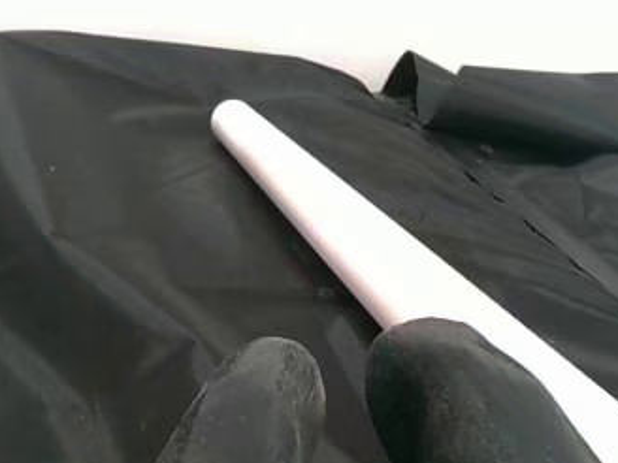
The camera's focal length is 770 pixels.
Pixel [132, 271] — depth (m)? Roughly 0.261 m.
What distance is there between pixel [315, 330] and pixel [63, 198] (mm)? Roughly 116 mm.
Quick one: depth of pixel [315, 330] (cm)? Roughly 25.5 cm.
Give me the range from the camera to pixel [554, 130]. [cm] Roughly 48.6 cm.
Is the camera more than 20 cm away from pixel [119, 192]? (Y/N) Y.
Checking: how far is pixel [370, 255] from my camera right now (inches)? Roughly 10.1 in.
